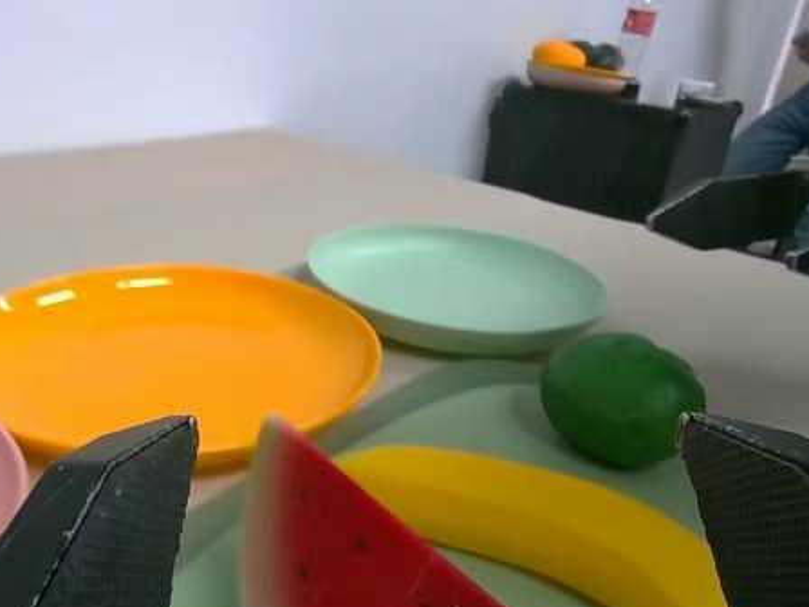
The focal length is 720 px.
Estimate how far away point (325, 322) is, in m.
0.390
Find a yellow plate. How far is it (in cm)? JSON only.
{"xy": [89, 354], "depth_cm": 35.0}
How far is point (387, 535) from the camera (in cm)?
15.2
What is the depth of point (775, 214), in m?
0.264
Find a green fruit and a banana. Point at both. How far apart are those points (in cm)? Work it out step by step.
Green fruit: at (618, 392), depth ≈ 28.9 cm
Banana: at (558, 526), depth ≈ 23.3 cm
Offset in the image plane ≈ 5.7 cm
Depth offset = 28.9 - 23.3 = 5.6 cm
Total distance = sqrt(offset in the image plane^2 + depth offset^2) = sqrt(5.7^2 + 5.6^2) = 8.0 cm
